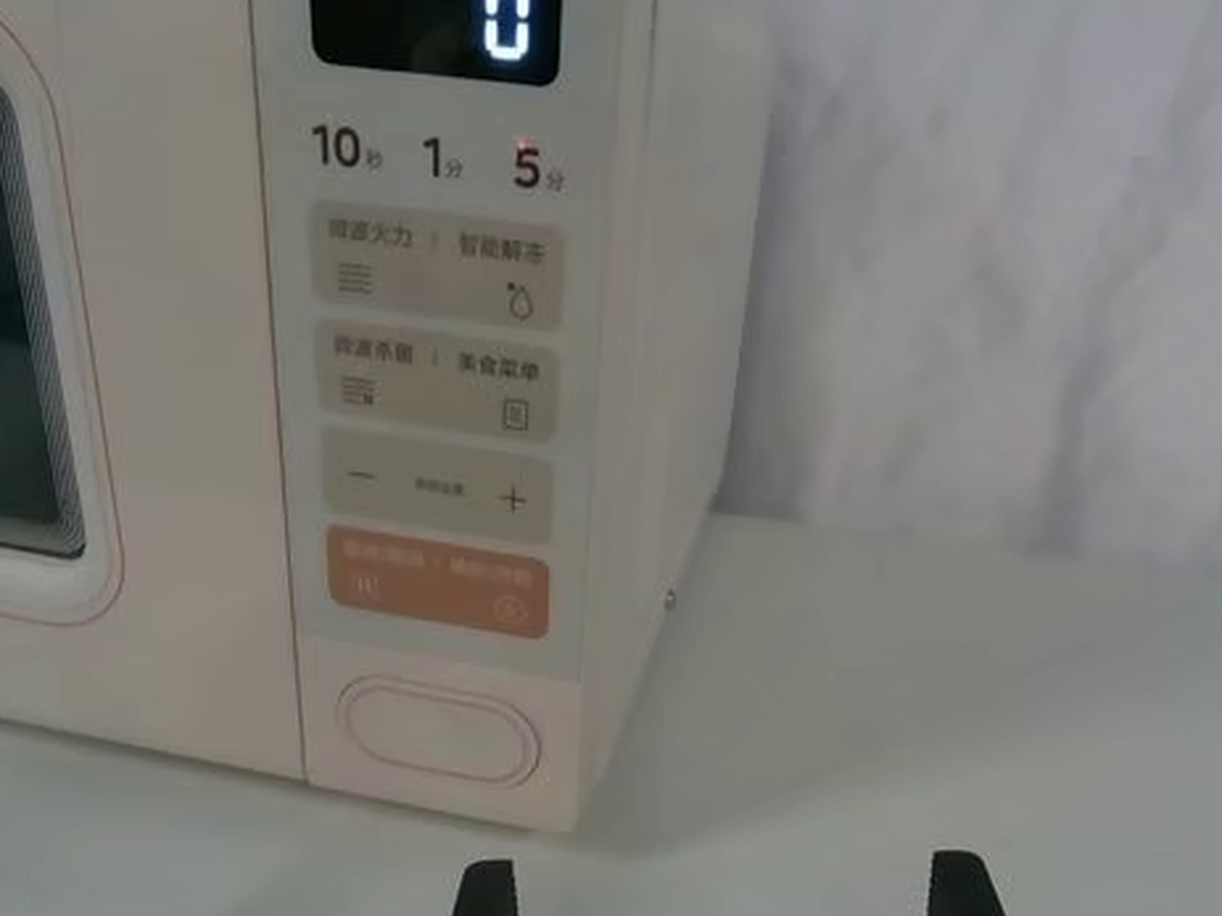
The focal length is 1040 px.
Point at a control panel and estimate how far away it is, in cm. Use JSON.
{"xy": [442, 376], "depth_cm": 23.6}
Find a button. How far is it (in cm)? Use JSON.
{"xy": [442, 729], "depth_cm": 28.0}
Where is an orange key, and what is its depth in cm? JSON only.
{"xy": [436, 587], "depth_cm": 26.0}
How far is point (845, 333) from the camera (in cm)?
56.6
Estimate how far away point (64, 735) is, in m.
0.324
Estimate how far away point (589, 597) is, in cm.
25.5
